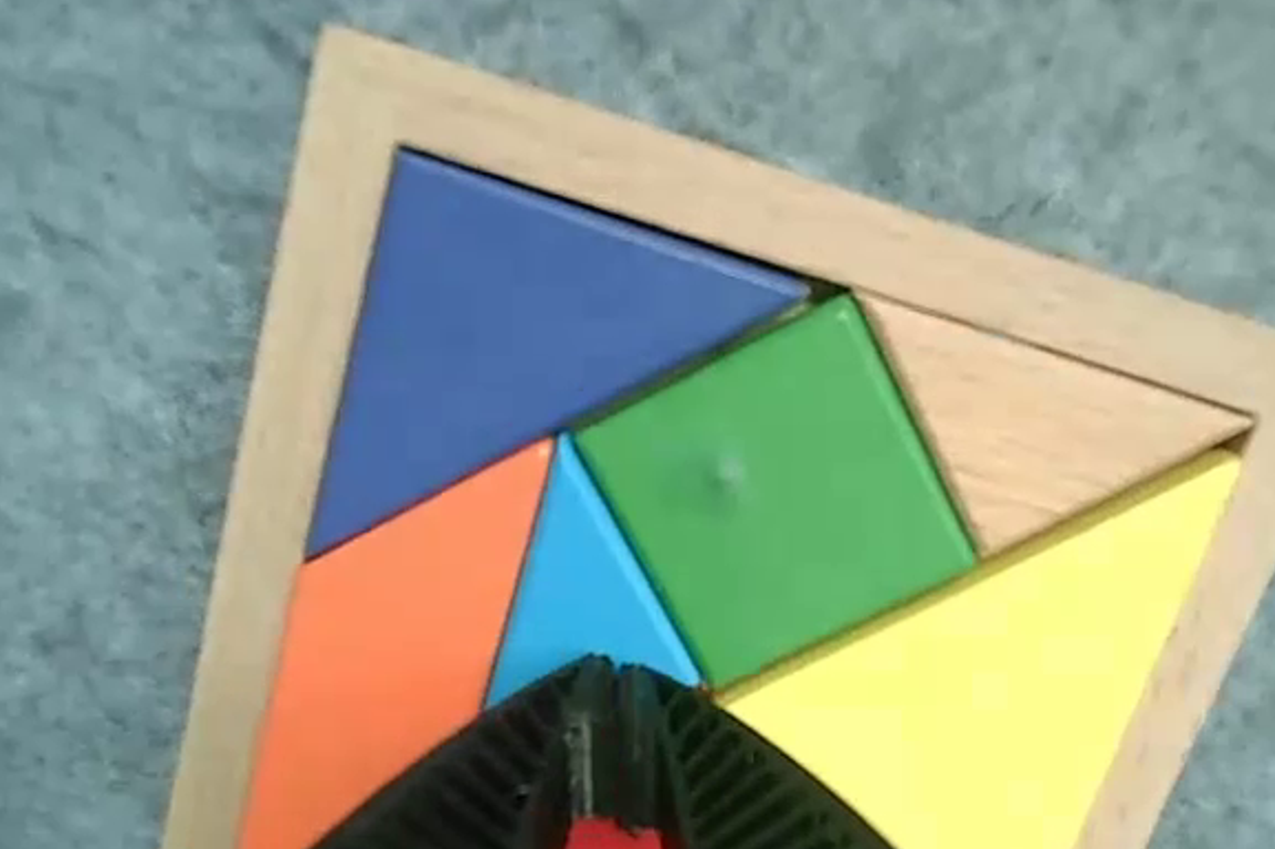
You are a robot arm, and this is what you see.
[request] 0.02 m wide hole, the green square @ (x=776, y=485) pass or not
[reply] no
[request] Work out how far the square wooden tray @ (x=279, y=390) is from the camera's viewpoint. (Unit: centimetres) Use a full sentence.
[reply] The square wooden tray @ (x=279, y=390) lies at roughly 11.3 cm from the camera.
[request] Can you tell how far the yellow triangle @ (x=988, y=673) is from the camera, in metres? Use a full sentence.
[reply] Relative to the camera, the yellow triangle @ (x=988, y=673) sits at a depth of 0.119 m.
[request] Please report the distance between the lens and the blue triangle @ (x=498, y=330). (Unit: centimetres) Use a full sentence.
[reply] In camera coordinates, the blue triangle @ (x=498, y=330) has a depth of 11.1 cm.
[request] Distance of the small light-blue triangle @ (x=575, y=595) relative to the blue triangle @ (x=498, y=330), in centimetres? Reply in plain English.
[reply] Straight-line distance, the blue triangle @ (x=498, y=330) to the small light-blue triangle @ (x=575, y=595): 3.2 cm.
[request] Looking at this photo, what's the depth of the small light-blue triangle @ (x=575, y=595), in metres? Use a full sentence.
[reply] The z-distance from the camera to the small light-blue triangle @ (x=575, y=595) is 0.118 m.
